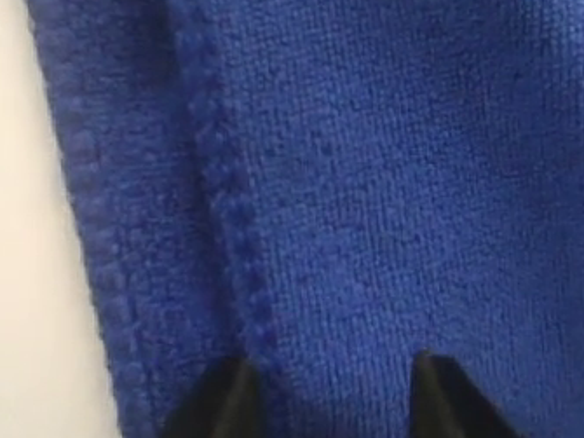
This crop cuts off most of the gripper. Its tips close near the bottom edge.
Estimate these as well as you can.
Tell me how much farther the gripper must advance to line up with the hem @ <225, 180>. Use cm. Around 1.3 centimeters to go.
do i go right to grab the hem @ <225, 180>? nope
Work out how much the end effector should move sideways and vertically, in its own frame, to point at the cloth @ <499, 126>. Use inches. Go 1.0 inches right and 1.4 inches up.
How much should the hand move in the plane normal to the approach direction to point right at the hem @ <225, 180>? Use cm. It's 1.5 centimeters left and 3.1 centimeters up in the gripper's frame.
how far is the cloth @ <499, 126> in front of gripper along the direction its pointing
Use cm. Around 2.7 centimeters to go.
